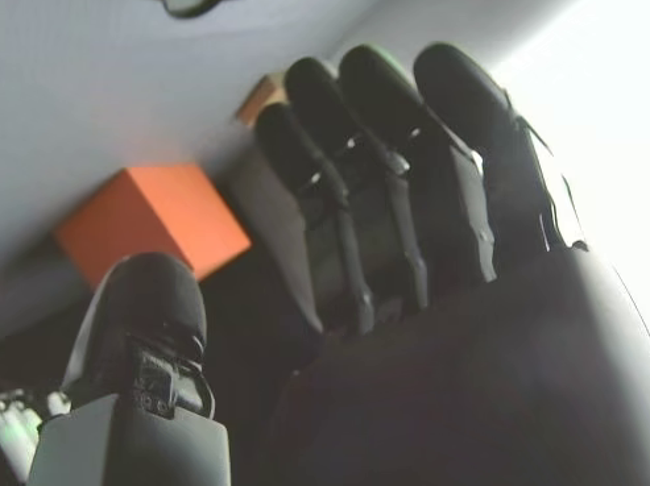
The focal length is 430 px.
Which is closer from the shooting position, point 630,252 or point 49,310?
point 630,252

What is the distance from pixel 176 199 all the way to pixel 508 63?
0.969 feet

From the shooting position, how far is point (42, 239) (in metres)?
0.39

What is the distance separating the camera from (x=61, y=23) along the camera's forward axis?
0.614 ft

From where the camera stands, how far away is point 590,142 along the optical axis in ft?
1.09

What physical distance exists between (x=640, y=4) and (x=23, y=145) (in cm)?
39.2

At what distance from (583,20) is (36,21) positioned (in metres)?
0.33

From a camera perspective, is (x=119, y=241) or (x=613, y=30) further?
(x=119, y=241)

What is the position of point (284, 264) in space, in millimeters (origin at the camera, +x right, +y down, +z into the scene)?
(-55, 29, 600)

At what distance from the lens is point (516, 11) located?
1.018 ft

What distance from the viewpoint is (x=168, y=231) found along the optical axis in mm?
363

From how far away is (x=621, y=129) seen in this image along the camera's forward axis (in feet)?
1.04

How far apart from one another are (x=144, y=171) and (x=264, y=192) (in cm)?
18.6

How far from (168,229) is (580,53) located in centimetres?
34.4

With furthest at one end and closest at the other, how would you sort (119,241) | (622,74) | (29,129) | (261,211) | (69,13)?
1. (261,211)
2. (119,241)
3. (622,74)
4. (29,129)
5. (69,13)

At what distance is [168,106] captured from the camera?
30.5 centimetres

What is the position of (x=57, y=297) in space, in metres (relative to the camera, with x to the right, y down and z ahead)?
(-0.341, 0.070, 0.595)

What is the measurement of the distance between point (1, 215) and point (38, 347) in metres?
0.39

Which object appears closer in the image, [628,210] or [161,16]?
[161,16]

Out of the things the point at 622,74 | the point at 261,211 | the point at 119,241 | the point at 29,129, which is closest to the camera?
the point at 29,129

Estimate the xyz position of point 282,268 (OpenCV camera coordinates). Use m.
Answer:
(-0.057, 0.035, 0.605)

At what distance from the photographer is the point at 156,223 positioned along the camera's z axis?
0.36 m

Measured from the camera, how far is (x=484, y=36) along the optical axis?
12.96 inches
